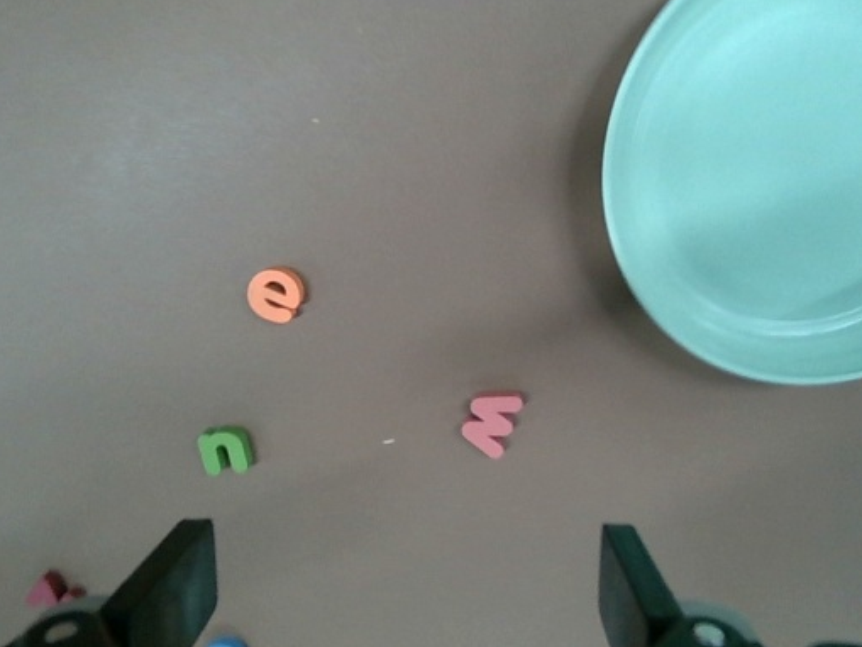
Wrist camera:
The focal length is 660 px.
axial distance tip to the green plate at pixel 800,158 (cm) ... 14.0
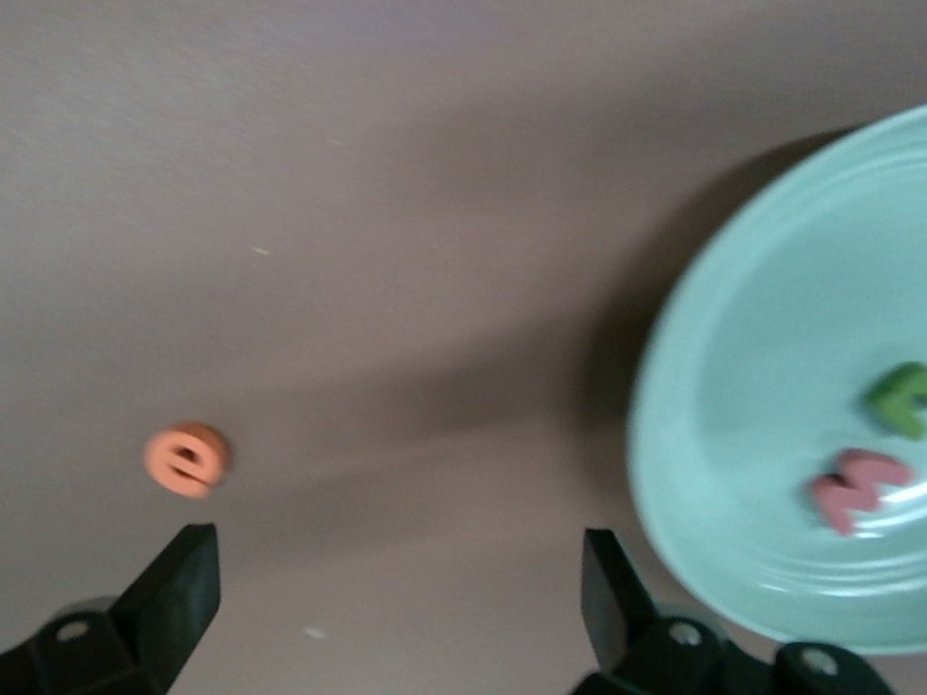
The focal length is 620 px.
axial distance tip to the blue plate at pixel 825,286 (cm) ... 4.8
